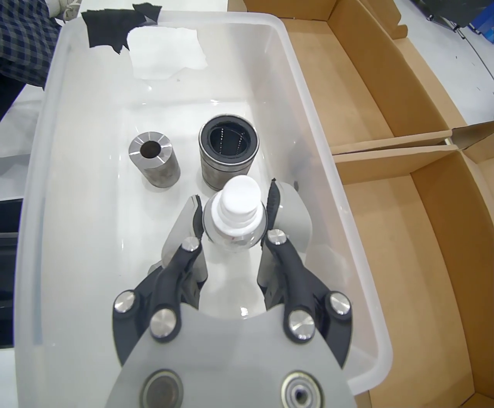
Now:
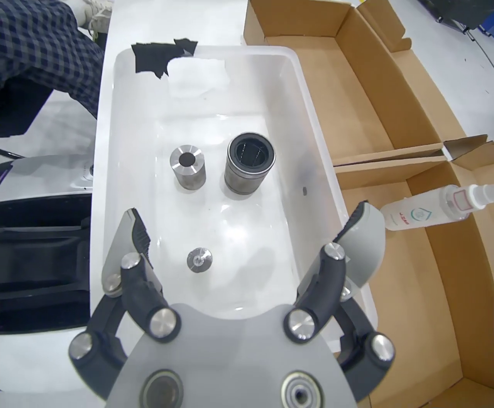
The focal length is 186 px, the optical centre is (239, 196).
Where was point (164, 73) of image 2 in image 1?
[124, 47]
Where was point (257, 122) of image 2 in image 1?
[241, 109]
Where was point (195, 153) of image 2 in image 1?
[160, 140]
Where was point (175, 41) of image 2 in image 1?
[134, 6]
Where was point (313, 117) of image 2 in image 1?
[304, 94]
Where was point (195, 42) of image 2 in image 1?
[158, 7]
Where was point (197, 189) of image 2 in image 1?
[169, 187]
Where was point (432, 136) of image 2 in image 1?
[439, 122]
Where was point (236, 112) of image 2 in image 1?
[217, 98]
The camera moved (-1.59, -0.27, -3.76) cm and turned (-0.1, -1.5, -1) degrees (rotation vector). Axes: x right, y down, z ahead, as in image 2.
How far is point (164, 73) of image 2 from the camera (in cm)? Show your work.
Match in image 1: (124, 47)
Lens distortion: too large to triangulate
Estimated depth ≈ 20.5 cm
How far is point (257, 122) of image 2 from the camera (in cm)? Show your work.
Match in image 1: (241, 109)
Lens distortion: small
With the camera's turn undone = (241, 109) rotated by (0.1, 1.5, 1) degrees = (247, 109)
Parallax in y = 109 − 122 = -13 px
Pixels from centre = 109 − 196 = -87 px
Depth = (focal length × move down − pixels from centre × move ahead) / parallax = (186 × (-0.27) − (-87) × (-3.76)) / (-13) = (-50.22 − 327.12) / (-13) = -377.34 / (-13) = 29.0 cm
